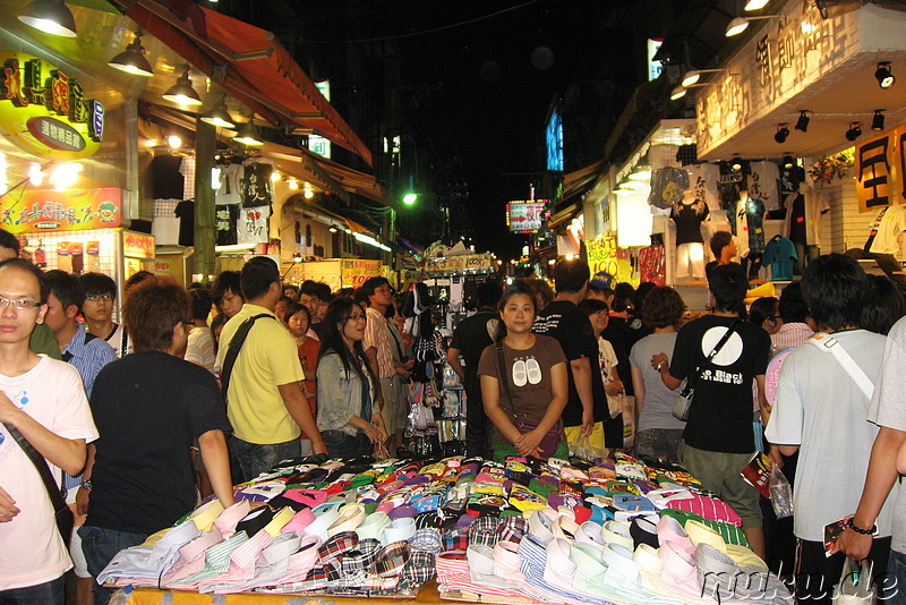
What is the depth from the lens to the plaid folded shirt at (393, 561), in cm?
236.3
